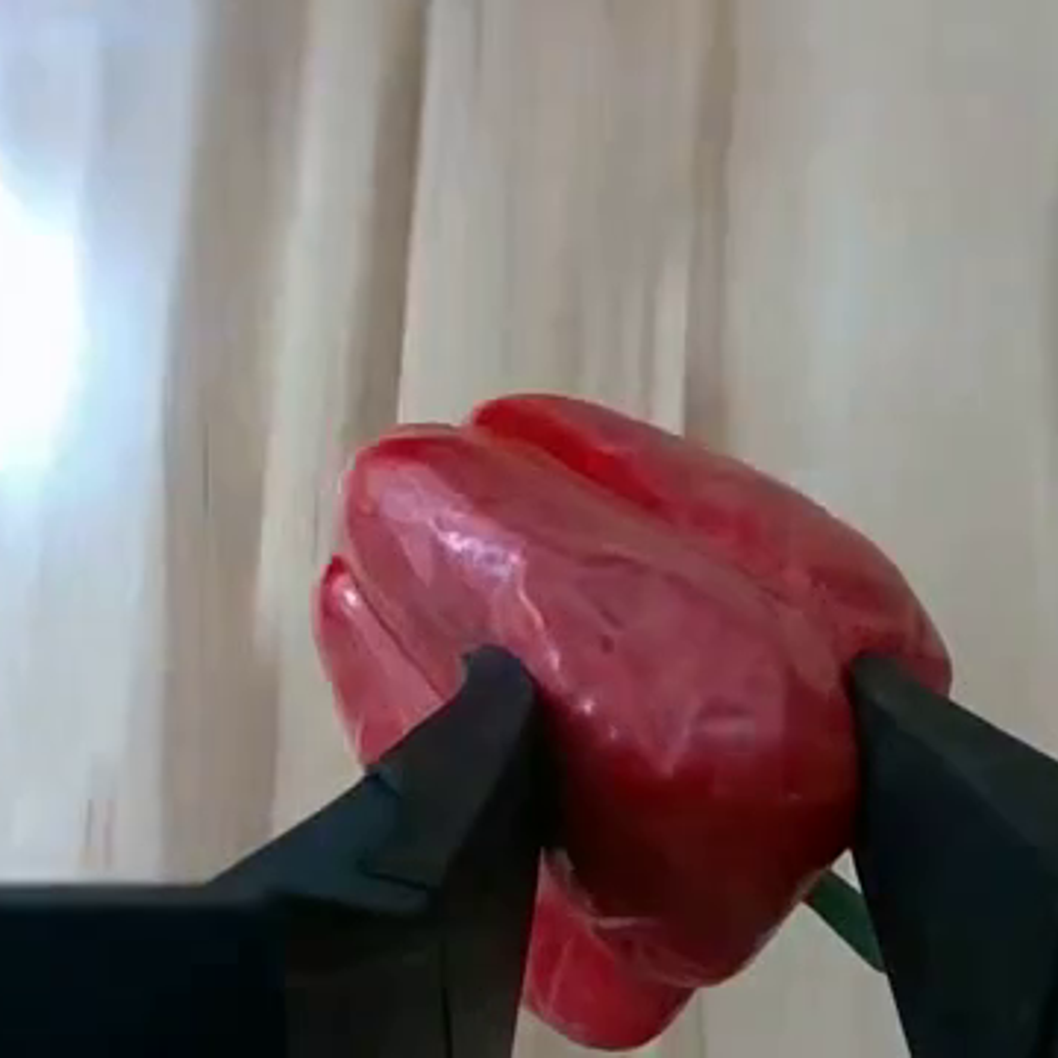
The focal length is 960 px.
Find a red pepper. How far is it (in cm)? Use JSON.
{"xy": [615, 692], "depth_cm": 9.1}
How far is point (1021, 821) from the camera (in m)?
0.068
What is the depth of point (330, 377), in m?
0.284
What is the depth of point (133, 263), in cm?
30.5
